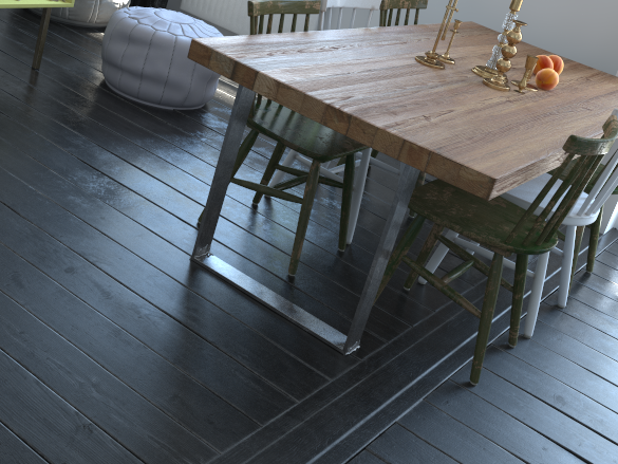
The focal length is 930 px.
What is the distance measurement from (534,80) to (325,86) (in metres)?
1.27

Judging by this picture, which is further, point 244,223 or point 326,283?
point 244,223

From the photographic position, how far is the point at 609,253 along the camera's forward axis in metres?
4.30

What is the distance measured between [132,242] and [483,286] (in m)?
1.33

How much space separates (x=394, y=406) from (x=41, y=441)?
999 mm

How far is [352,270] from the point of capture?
132 inches

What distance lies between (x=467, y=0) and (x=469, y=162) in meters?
2.60

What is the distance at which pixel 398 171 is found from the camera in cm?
382

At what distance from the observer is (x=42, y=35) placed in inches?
166

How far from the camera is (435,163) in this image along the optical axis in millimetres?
2425

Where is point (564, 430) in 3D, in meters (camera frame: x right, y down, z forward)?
(0.73, 0.56, 2.82)

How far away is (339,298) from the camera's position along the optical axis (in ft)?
10.3

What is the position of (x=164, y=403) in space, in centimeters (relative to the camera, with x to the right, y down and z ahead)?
(-36, 42, 235)

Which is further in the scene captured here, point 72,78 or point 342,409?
point 72,78

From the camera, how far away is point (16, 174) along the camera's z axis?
323cm

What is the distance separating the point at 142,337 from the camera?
2.57m

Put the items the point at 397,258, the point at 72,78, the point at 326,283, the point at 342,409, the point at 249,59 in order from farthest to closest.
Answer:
the point at 72,78 > the point at 326,283 > the point at 397,258 > the point at 249,59 > the point at 342,409

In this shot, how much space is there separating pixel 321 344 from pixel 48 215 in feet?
3.26

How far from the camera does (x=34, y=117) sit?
12.3 feet

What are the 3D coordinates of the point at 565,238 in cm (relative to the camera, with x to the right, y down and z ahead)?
(93, 2, 349)

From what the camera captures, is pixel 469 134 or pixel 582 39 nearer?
pixel 469 134

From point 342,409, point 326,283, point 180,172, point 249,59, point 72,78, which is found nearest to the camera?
point 342,409

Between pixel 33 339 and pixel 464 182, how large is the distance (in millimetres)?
1178
